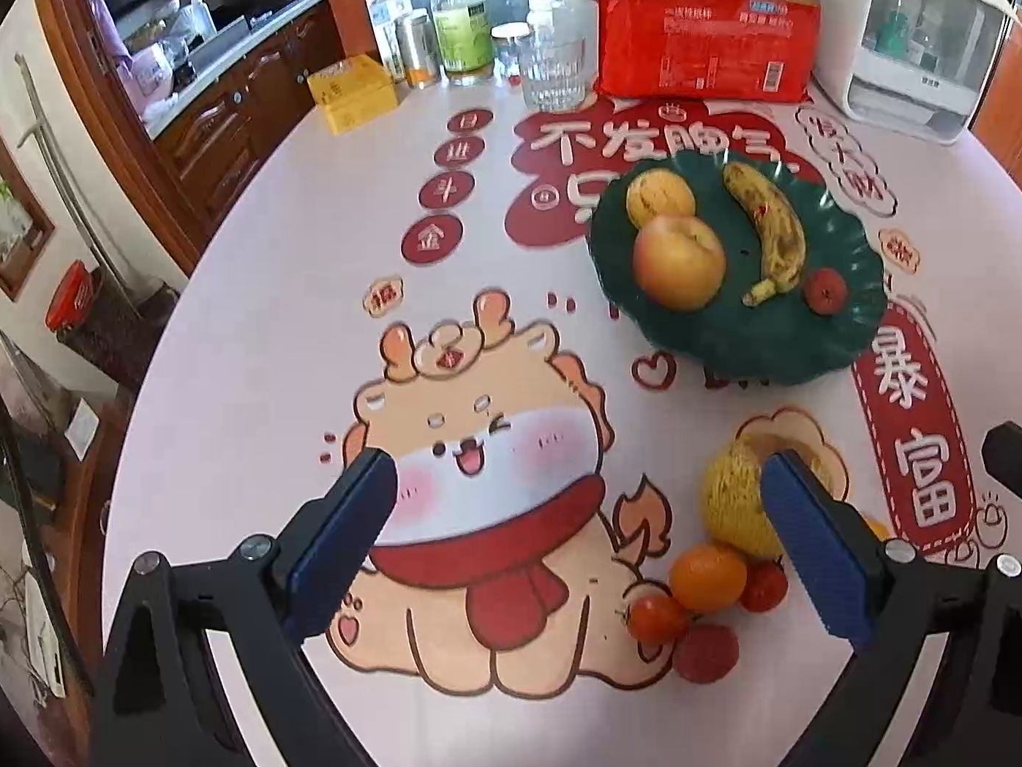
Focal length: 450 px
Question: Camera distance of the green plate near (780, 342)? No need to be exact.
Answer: 288 mm

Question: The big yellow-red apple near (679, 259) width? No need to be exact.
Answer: 60 mm

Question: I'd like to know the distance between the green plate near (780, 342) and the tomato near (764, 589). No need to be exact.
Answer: 166 mm

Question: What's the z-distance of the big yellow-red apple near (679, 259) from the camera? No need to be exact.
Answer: 267 mm

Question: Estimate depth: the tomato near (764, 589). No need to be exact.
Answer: 186 mm

